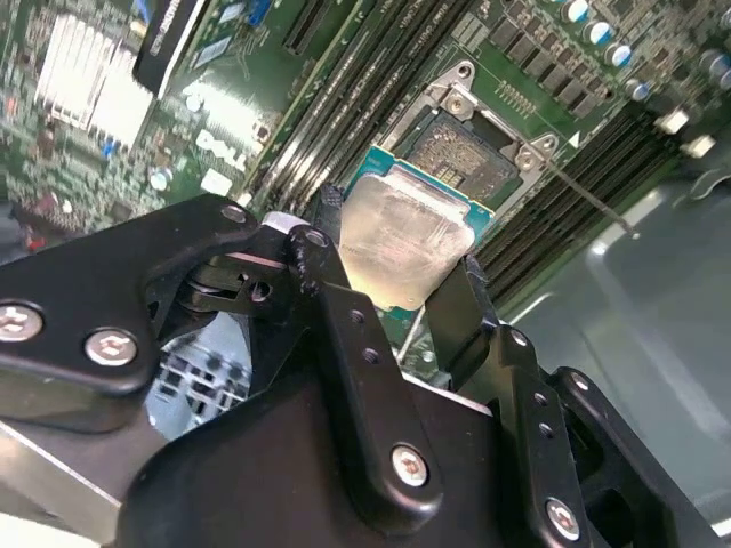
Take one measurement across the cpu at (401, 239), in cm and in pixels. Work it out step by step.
Real size ≈ 4.2 cm
Edges: (342, 205), (451, 268)
Apparent size = √((451 - 342)² + (268 - 205)²) = 126 px
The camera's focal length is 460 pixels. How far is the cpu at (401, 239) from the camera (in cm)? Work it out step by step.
Depth = focal length × real size / apparent size = 460 × 4.2 / 126 = 15.3 cm
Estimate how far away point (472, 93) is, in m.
0.207
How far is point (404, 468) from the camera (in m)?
0.061
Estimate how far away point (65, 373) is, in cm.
5.4
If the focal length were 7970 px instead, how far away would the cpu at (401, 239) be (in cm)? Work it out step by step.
Depth = focal length × real size / apparent size = 7970 × 4.2 / 126 = 265.7 cm
